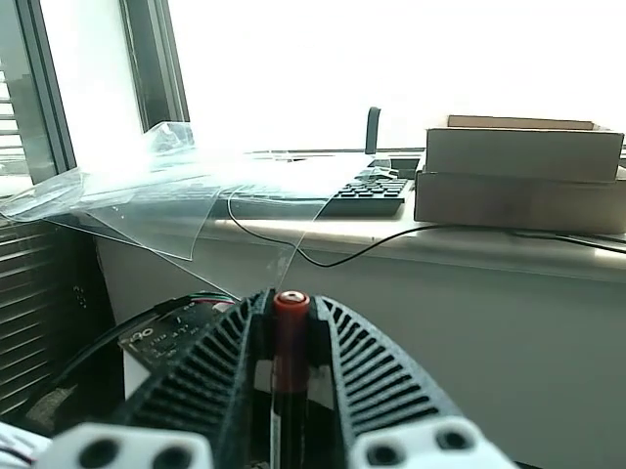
> Estimate the distance that separates the point at (583, 27) and the point at (610, 84). Report lengths in centimetres.
About 8.1 cm.
> Relative to the camera, is the point at (610, 84) nearer than the point at (84, 133)? (Y/N)
Y.
> The point at (377, 345) and the point at (583, 27): which is further from the camera?
The point at (583, 27).
> What distance is the point at (248, 168) from the camera at? Report lengths in centimetres.
About 59.8 cm.
> distance from camera to the point at (41, 294)? Report lengths in centimetres.
About 65.9 cm.
